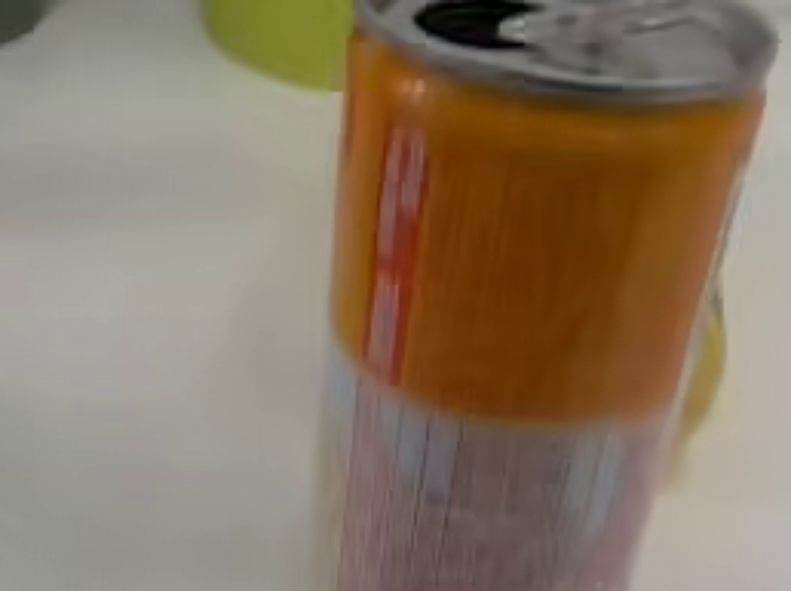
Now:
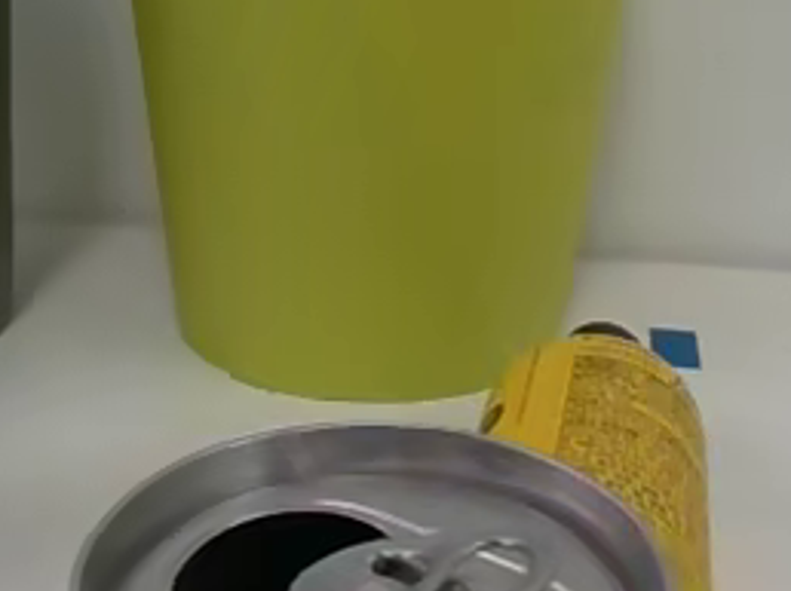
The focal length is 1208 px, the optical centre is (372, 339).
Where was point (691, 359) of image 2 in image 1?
hidden
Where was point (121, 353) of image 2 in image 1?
[155, 49]
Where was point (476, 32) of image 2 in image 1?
out of view
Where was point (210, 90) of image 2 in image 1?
out of view
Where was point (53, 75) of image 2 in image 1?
out of view
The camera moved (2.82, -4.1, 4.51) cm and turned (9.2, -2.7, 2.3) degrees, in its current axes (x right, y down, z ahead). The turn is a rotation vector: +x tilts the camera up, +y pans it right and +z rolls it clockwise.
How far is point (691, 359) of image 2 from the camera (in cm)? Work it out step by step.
In image 1: hidden, so can't triangulate
Depth by eye ≈ 47.3 cm
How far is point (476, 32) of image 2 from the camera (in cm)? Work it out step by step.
In image 1: out of view, so can't triangulate
Depth by eye ≈ 37.4 cm
